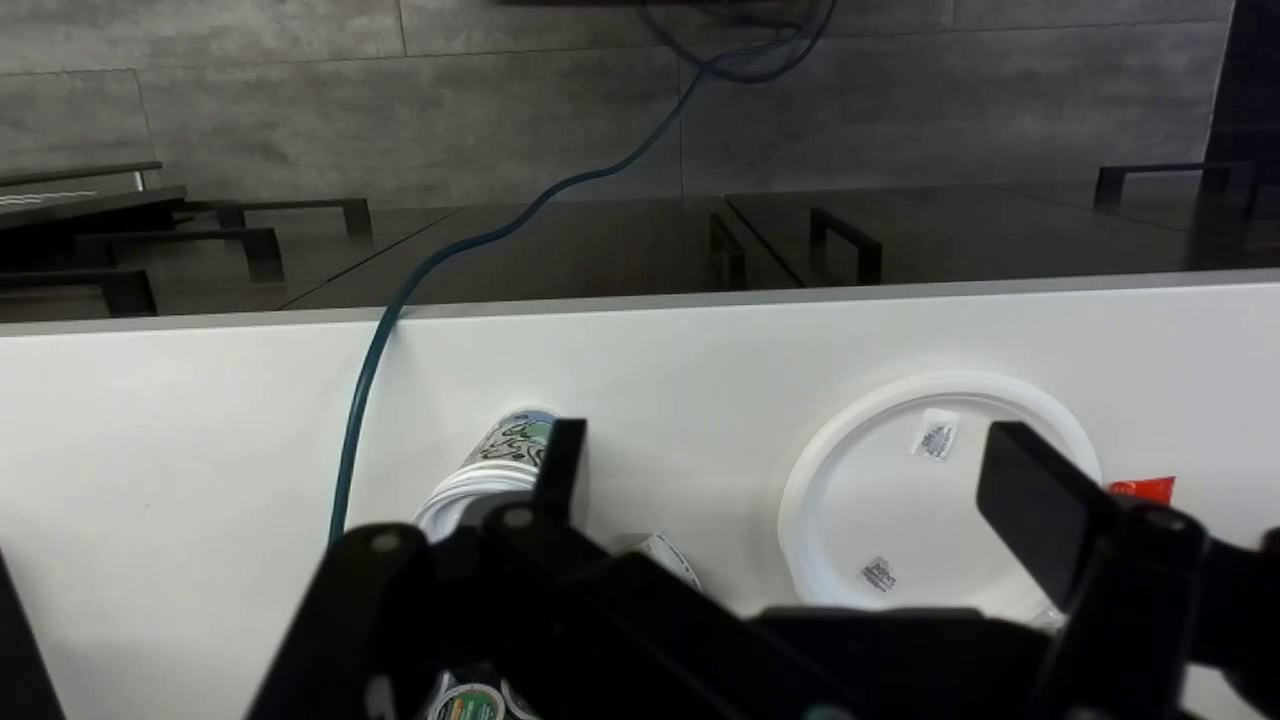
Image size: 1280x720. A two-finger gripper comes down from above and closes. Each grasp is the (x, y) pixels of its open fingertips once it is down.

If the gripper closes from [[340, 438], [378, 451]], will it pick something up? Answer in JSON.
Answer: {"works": true}

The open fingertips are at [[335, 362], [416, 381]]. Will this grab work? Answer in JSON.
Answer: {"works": true}

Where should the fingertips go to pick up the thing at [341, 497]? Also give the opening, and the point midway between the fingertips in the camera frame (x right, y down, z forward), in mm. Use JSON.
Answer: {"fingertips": [[346, 401], [388, 410]], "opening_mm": 29, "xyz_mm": [-188, 29, 495]}

